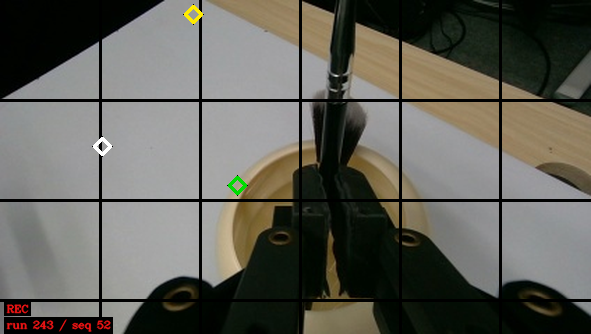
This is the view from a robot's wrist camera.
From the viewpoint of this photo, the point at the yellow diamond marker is 42.7 cm away.
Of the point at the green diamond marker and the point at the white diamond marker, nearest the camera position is the point at the green diamond marker.
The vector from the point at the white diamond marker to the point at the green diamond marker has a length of 24.7 cm.
